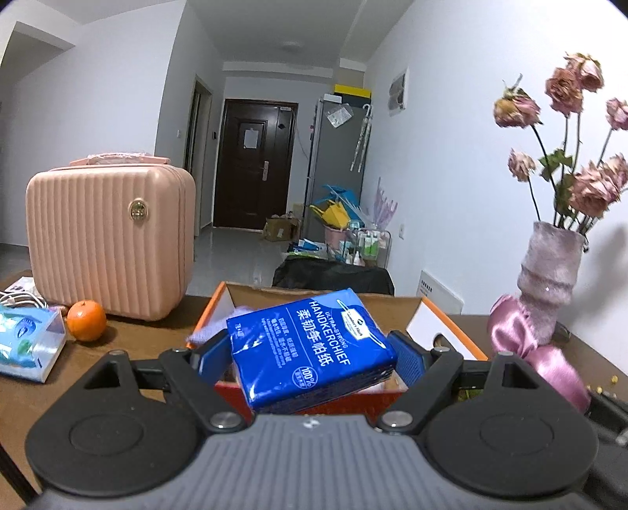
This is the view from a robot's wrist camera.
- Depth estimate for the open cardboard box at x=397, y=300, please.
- 0.47 meters
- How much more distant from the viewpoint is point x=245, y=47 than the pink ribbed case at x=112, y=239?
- 2.82 meters
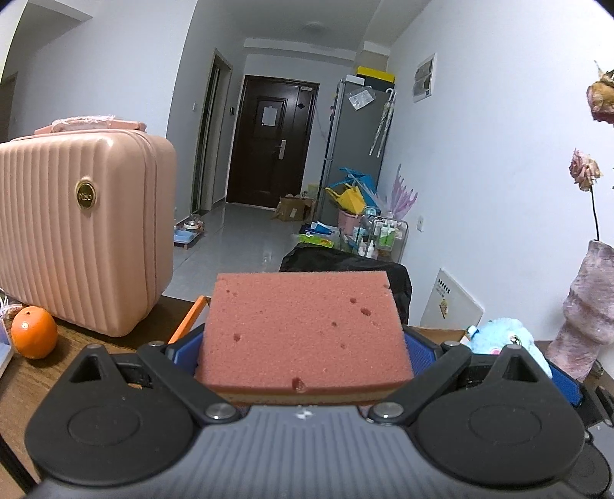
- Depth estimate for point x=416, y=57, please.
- 1.88 meters
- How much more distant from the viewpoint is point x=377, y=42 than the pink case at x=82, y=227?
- 2.49 meters
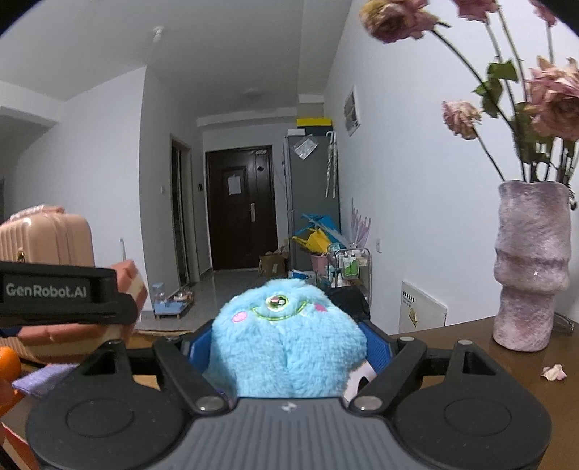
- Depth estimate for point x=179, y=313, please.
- 2.63 meters
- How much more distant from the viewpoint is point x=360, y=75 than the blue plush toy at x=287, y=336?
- 1.42 meters
